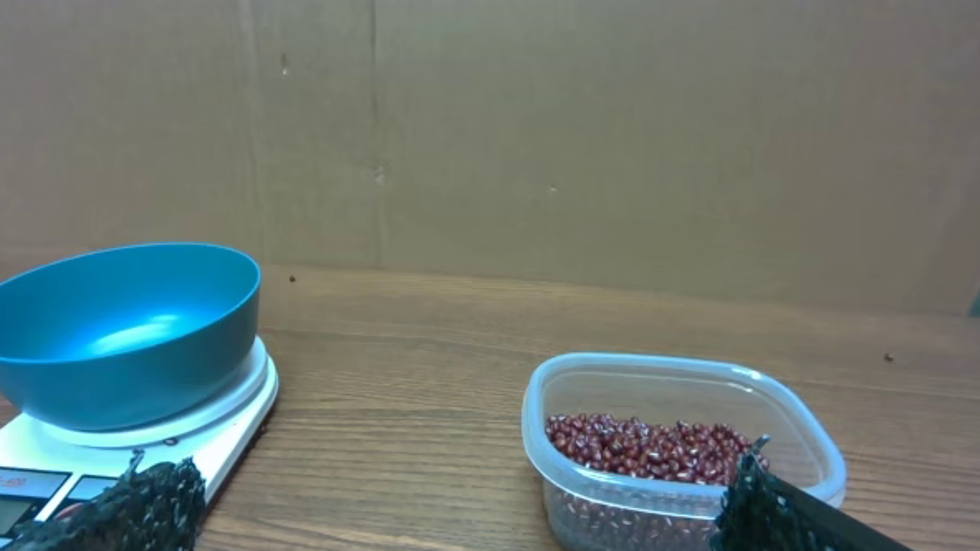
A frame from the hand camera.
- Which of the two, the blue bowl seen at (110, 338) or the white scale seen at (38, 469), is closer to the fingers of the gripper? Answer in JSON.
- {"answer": "white scale"}
